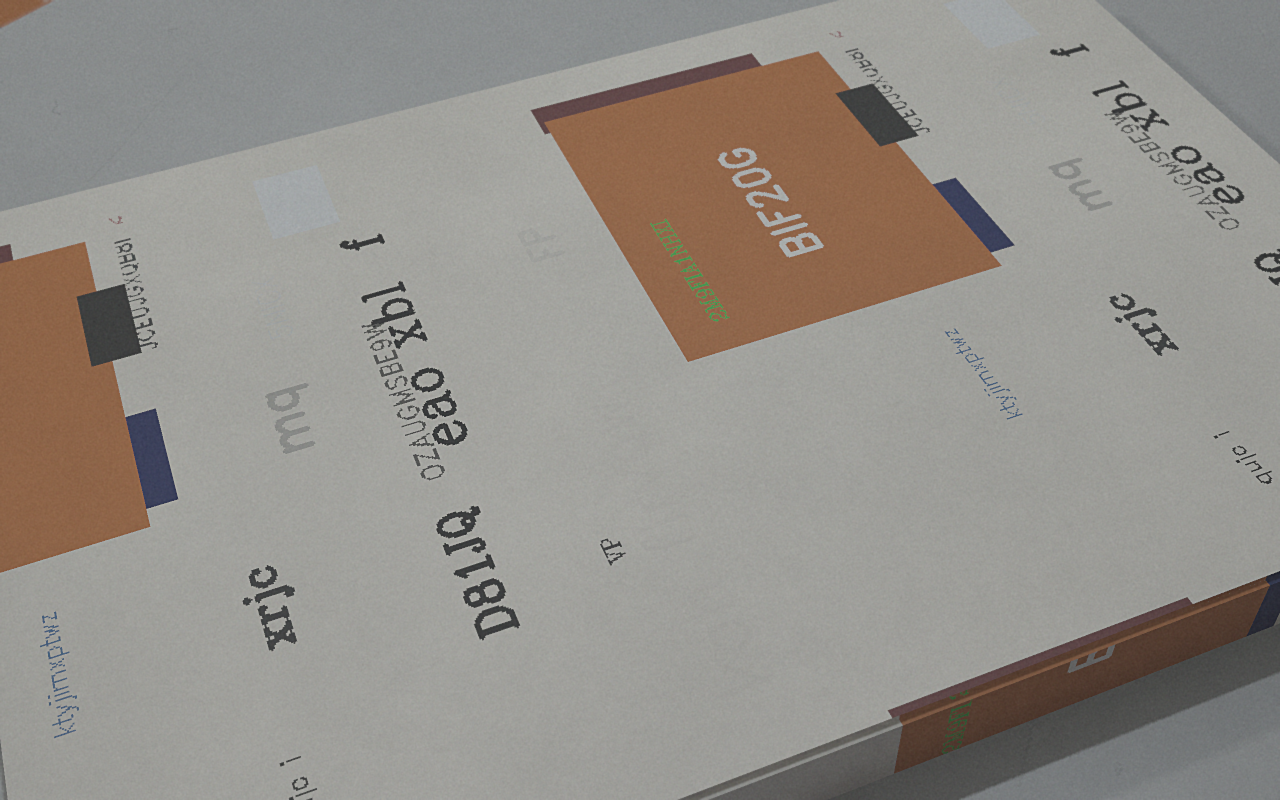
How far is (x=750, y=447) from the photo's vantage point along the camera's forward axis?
23.0 centimetres

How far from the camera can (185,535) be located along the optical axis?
0.221 meters

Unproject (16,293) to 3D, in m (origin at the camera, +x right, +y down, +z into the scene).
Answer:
(-0.106, -0.018, 0.258)

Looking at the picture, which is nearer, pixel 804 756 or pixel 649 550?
pixel 804 756

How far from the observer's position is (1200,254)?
0.843ft

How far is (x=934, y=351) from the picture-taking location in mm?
243

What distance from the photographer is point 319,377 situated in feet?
0.795

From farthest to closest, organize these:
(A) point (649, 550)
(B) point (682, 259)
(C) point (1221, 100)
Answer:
(C) point (1221, 100) > (B) point (682, 259) > (A) point (649, 550)

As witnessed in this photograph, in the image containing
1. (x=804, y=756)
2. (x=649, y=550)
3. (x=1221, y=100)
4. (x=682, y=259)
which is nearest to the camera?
(x=804, y=756)

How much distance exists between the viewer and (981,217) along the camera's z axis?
0.265m

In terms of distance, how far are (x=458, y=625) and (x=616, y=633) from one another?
0.022m

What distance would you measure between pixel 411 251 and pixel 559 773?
10.5 cm

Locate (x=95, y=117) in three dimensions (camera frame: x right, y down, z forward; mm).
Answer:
(-112, -58, 315)

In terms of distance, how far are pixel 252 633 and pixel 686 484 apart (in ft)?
0.214

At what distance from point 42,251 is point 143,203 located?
1.9cm

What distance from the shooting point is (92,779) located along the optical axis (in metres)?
0.194

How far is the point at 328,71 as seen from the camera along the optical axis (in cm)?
32.4

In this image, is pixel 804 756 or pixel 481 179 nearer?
pixel 804 756

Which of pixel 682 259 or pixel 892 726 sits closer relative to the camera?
pixel 892 726

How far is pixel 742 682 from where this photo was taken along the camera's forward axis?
0.202 meters

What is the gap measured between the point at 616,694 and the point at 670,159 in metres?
0.114

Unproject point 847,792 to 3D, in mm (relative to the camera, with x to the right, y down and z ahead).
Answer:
(28, 53, 205)

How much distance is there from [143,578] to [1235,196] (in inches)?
7.55
